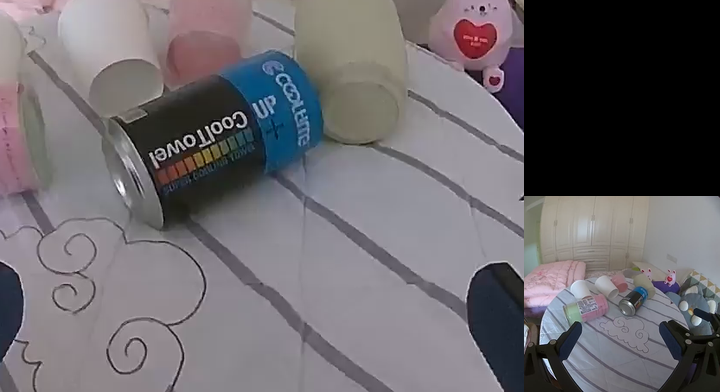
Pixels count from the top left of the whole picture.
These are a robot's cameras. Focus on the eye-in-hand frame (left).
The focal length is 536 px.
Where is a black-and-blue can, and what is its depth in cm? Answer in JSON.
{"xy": [218, 133], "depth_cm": 26.6}
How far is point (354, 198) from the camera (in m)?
0.291
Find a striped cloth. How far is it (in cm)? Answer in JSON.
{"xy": [296, 390], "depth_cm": 19.9}
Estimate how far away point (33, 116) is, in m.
0.298
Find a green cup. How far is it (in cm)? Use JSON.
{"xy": [356, 68], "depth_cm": 30.4}
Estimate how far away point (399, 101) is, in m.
0.312
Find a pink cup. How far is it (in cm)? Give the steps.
Location: (205, 30)
Opposite edges: (168, 27), (248, 37)
Size in pixels = √((248 − 168)² + (37 − 27)²) = 81 px
Physical size ≈ 5.8 cm
Distance = focal length × physical size / size in pixels = 536 × 5.8 / 81 = 38.4 cm
